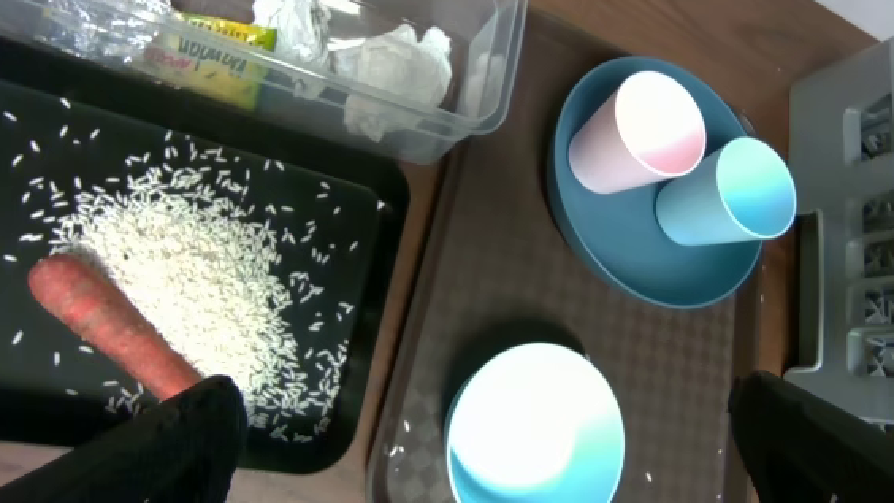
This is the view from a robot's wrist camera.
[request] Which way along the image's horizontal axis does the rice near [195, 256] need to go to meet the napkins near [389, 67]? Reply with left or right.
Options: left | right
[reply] right
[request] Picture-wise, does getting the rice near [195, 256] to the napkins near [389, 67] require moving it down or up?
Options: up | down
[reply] up
